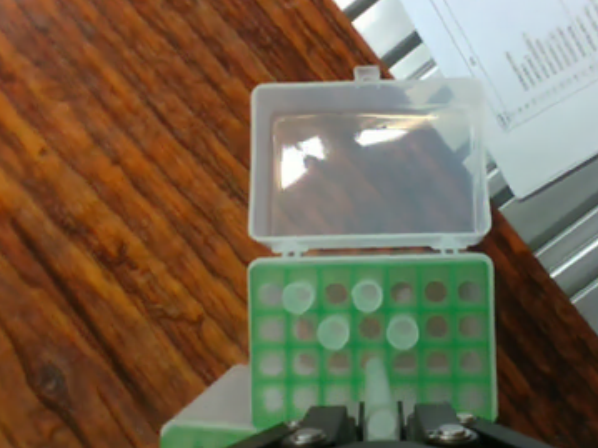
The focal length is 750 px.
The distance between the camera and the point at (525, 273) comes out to 49.4cm.
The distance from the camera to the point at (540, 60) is 47.8cm.
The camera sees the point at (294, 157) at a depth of 43.1cm.
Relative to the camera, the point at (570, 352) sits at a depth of 49.4cm.
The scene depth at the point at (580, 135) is 47.9cm.
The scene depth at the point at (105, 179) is 53.6cm.
